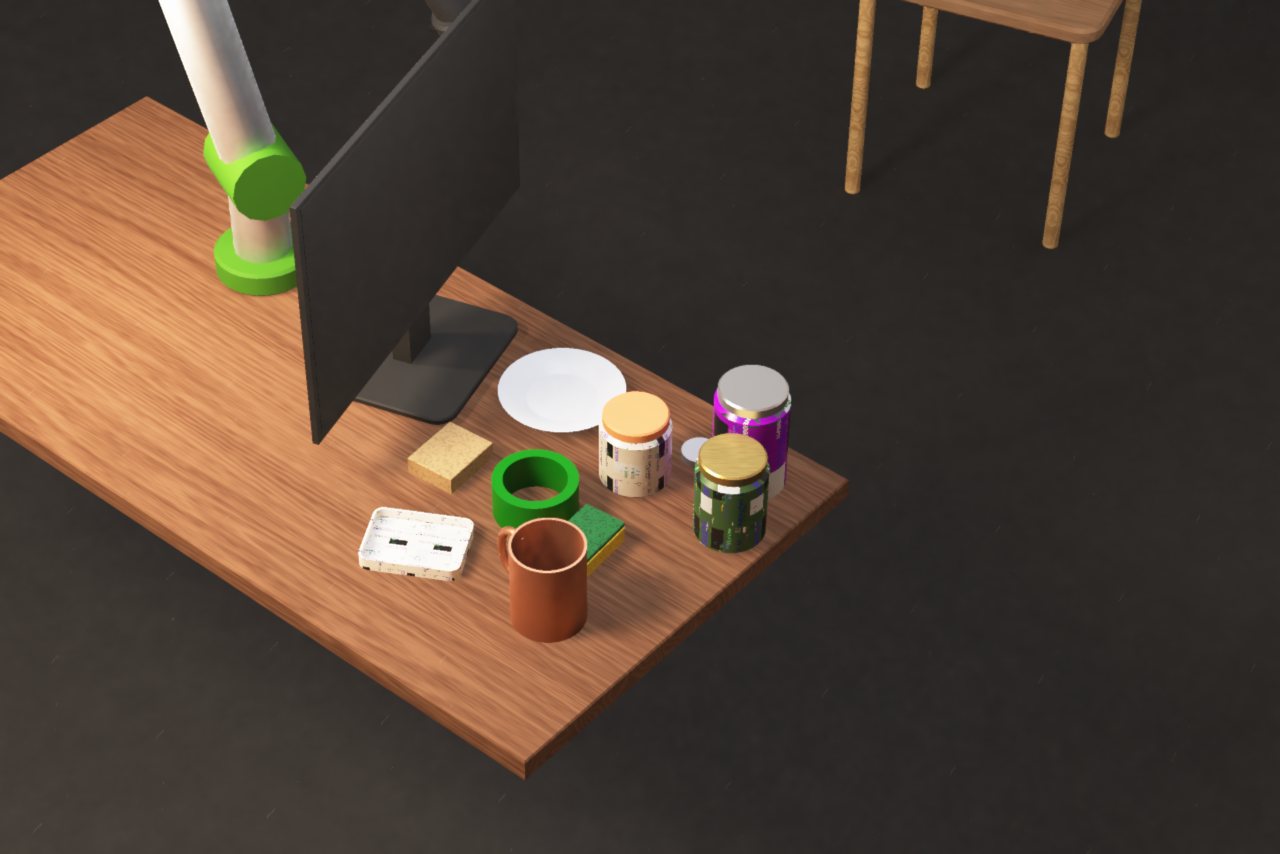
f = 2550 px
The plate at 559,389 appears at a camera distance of 10.3 ft.
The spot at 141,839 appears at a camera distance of 11.6 ft.
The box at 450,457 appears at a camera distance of 9.9 ft.
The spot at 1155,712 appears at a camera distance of 12.3 ft.
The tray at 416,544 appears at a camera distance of 9.6 ft.
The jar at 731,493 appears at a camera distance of 9.4 ft.
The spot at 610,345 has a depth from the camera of 14.3 ft.
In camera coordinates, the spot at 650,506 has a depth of 9.8 ft.
